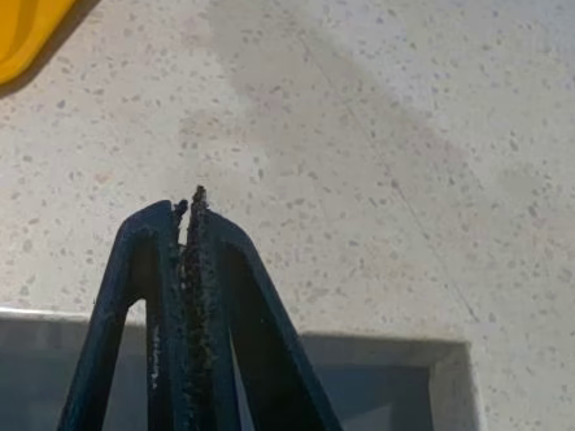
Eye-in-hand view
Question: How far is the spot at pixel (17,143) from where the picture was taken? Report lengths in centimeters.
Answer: ~32.6 centimeters

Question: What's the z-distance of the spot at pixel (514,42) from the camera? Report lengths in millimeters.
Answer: ~413 millimeters

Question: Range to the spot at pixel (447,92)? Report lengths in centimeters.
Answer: ~39.0 centimeters

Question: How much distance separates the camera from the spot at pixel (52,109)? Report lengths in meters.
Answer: ~0.336 meters

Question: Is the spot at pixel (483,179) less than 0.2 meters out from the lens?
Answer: nope

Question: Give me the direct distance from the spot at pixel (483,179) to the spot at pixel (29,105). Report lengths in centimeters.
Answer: ~19.2 centimeters

